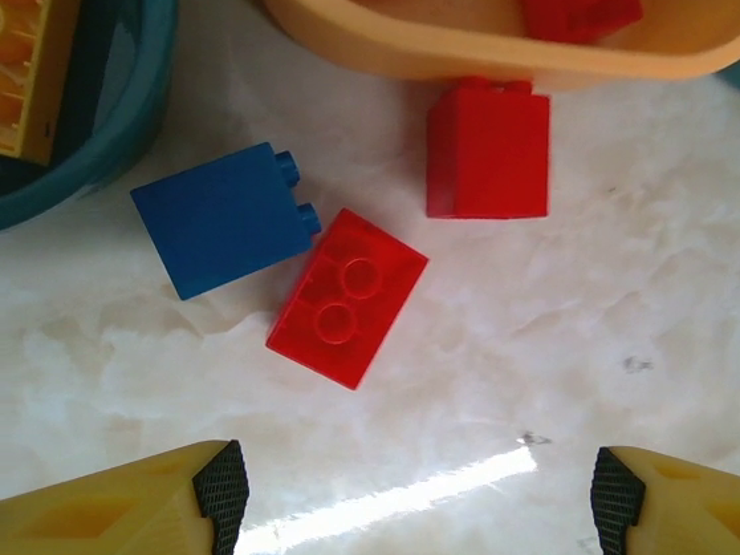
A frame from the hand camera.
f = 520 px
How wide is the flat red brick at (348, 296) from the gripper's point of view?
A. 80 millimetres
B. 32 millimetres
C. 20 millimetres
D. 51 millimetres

B. 32 millimetres

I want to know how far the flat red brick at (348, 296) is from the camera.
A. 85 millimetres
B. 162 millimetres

B. 162 millimetres

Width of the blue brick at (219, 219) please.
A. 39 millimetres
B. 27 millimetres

A. 39 millimetres

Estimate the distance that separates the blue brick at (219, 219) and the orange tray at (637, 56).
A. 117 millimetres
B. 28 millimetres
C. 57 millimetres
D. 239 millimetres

A. 117 millimetres

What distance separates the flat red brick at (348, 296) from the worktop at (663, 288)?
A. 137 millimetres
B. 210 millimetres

A. 137 millimetres

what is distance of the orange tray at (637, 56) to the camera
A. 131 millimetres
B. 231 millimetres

A. 131 millimetres

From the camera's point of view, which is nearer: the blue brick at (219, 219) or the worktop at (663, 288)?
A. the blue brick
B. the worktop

A. the blue brick

